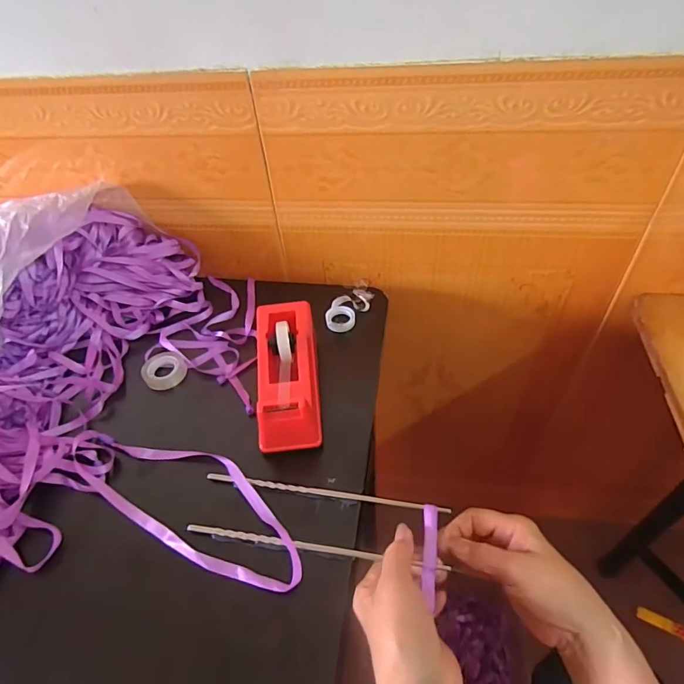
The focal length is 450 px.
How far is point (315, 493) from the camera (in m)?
0.407
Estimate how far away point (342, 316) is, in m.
0.556
